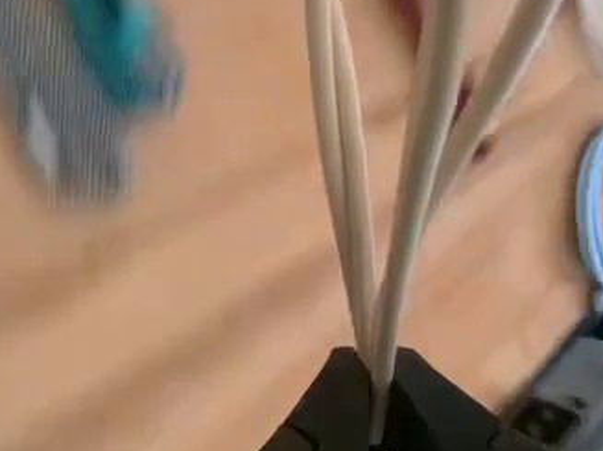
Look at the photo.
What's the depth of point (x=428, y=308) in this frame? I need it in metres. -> 0.352 metres
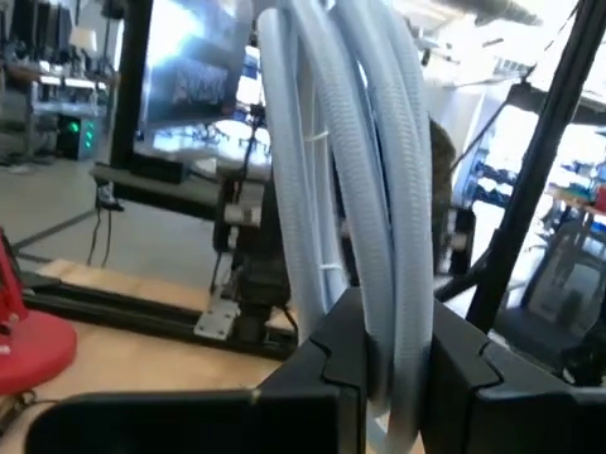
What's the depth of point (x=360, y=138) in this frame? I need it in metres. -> 0.073 metres
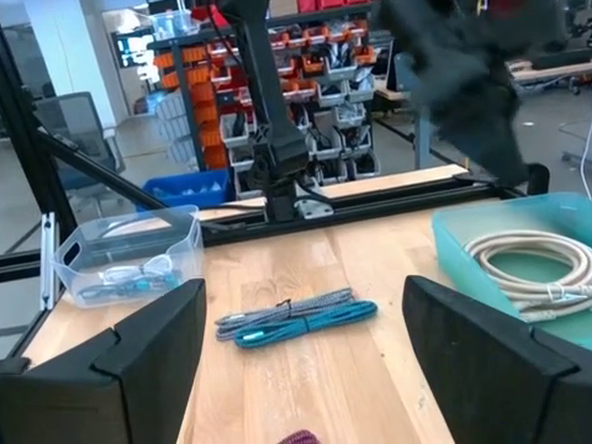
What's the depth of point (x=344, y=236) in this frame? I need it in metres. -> 0.640 metres
